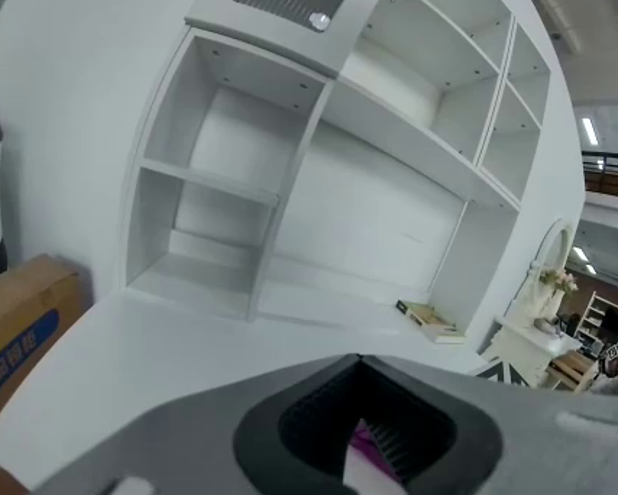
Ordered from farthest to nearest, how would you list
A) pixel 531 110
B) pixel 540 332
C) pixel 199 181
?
pixel 540 332
pixel 531 110
pixel 199 181

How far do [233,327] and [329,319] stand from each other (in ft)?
0.770

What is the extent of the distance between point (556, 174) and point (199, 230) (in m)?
1.955

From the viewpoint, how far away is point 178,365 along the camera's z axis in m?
0.295

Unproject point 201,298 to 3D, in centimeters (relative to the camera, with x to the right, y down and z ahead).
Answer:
(-23.3, 10.9, 45.9)

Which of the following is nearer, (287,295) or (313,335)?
(313,335)

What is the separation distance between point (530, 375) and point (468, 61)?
1.535m

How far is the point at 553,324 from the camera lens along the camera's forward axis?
0.882 meters

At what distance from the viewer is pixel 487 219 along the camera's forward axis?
625 mm

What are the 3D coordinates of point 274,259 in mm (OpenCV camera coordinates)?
(-104, 37, 660)

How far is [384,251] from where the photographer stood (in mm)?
739

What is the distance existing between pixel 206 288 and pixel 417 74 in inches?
35.38

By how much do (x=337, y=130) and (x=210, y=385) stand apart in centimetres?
66.8

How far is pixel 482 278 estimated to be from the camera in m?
0.597

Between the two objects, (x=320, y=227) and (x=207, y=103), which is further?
(x=320, y=227)

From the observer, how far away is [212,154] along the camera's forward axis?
1.847 ft

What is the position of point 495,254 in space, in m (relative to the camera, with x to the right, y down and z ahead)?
(0.625, 0.023, 0.567)

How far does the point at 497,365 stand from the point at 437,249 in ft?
2.297

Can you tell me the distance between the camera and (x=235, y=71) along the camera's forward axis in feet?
1.314

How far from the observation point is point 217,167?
57.5 centimetres

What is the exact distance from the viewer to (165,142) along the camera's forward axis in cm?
39.0

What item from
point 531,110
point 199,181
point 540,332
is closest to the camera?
point 199,181

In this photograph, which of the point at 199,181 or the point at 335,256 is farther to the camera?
the point at 335,256
